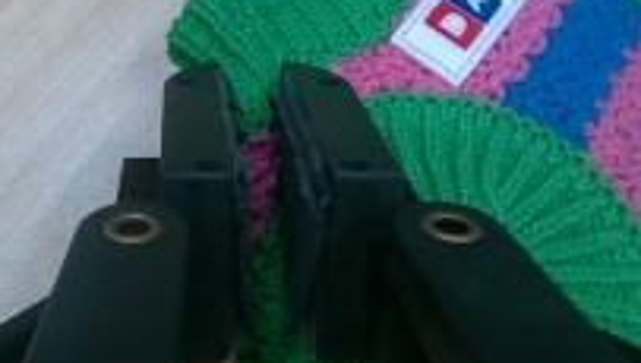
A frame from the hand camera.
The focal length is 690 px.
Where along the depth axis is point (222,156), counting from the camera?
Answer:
about 0.081 meters
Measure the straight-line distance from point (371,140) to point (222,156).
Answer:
about 0.018 meters
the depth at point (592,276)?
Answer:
about 0.103 meters
